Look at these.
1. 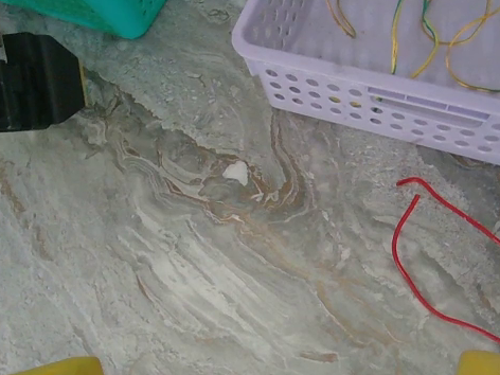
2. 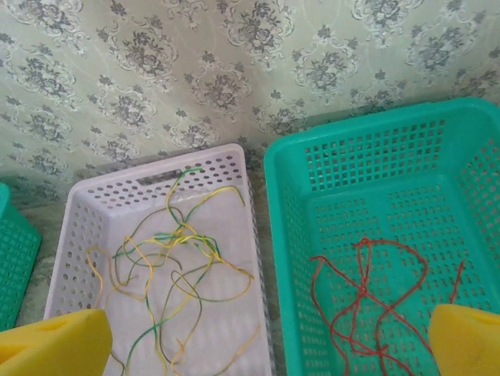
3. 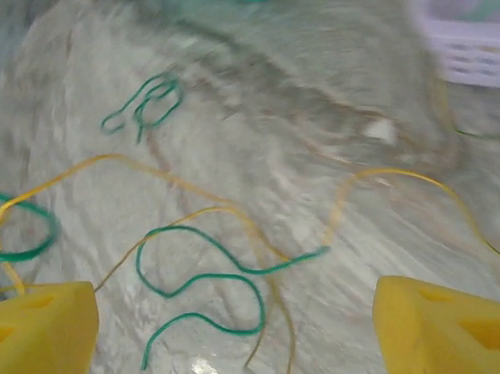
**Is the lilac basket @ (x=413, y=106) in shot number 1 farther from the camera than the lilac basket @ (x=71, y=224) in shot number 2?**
No

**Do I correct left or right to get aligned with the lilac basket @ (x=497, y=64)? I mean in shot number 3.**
right

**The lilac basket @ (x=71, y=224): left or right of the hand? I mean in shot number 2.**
left

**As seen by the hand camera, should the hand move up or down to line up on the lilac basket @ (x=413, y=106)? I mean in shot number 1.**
up

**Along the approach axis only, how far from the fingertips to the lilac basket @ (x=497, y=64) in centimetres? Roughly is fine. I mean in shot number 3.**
16

